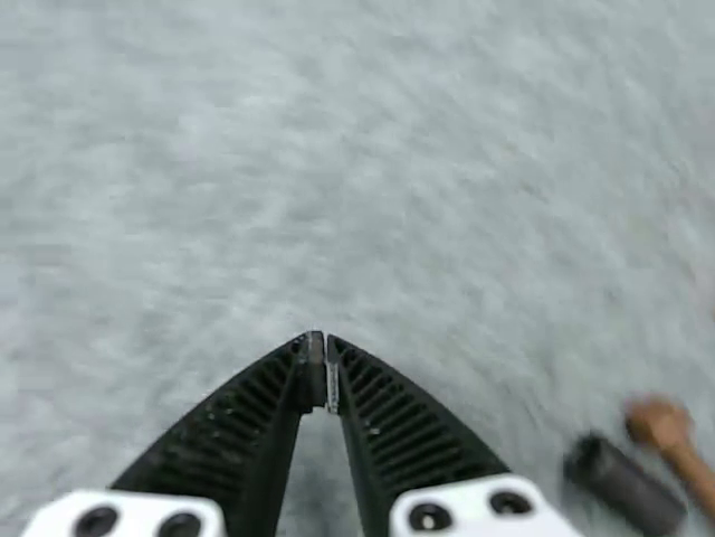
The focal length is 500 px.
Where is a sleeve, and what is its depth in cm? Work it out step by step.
Pixel: (621, 486)
Opposite edges: (609, 508), (639, 466)
Apparent size = sqrt((639 - 609)**2 + (508 - 466)**2) = 52 px
Real size ~ 1.6 cm
Distance = focal length * real size / apparent size = 500 * 1.6 / 52 = 15.4 cm
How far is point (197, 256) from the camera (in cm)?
15.4
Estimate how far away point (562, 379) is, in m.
0.167
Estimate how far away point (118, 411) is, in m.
0.139
